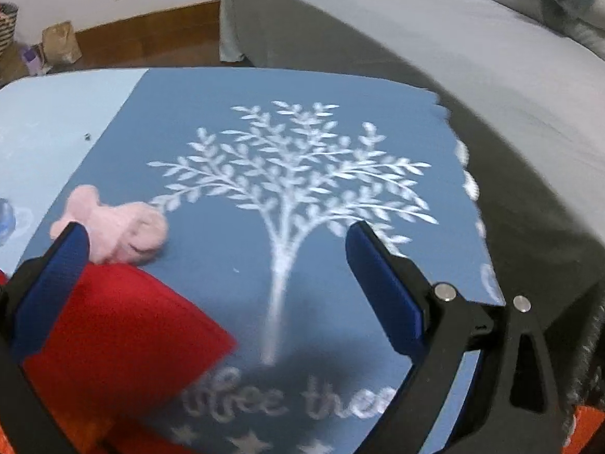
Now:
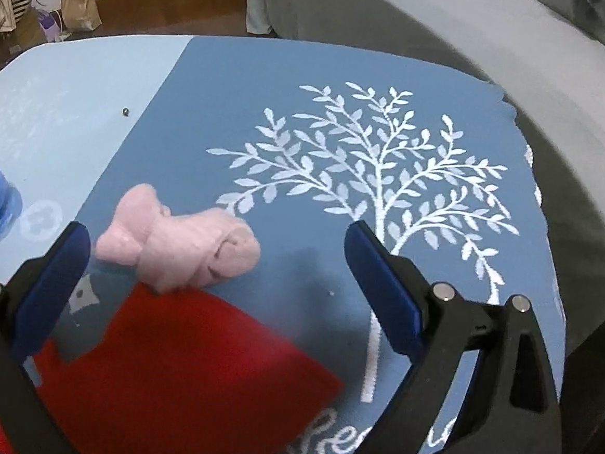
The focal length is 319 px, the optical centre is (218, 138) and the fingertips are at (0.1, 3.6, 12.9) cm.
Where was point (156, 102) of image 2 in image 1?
[111, 127]
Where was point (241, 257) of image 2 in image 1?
[152, 234]
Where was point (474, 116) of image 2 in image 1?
[400, 120]
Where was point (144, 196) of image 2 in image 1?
[87, 193]
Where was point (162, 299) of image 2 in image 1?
[95, 268]
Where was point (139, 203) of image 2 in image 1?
[82, 197]
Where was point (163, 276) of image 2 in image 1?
[96, 250]
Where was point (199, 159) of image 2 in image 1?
[141, 171]
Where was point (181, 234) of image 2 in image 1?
[108, 217]
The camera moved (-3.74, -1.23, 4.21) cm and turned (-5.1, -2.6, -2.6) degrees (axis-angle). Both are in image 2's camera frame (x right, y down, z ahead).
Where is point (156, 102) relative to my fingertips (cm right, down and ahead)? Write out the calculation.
In image 1: (111, 127)
Lens distortion: too large to triangulate
Depth ≈ 25.0 cm
Right of the camera ≈ -5.0 cm
Down from the camera ≈ -2.9 cm
Offset = (right, down, depth) - fingertips = (-5.0, -2.9, 25.0) - (0.1, 3.6, 12.9) = (-5.1, -6.5, 12.1) cm
If I closed now, would that point be between the fingertips? no
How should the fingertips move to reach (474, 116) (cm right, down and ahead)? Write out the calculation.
In image 1: (400, 120)
Lens distortion: too large to triangulate
Depth ≈ 20.2 cm
Right of the camera ≈ 21.4 cm
Down from the camera ≈ -1.9 cm
Offset = (right, down, depth) - fingertips = (21.4, -1.9, 20.2) - (0.1, 3.6, 12.9) = (21.3, -5.5, 7.3) cm
If I closed now, would that point be between the fingertips? no
